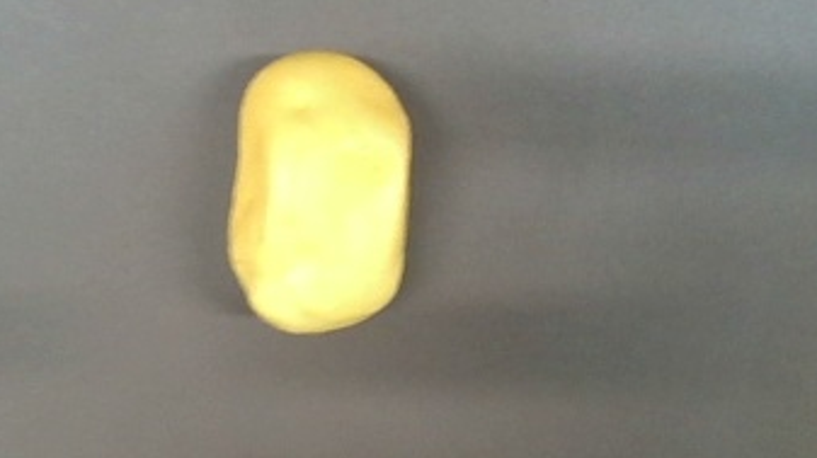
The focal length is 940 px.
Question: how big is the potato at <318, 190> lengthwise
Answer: 0.088 m.

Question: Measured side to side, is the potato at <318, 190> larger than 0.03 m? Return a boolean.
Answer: True

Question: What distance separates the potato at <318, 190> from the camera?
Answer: 0.283 m.

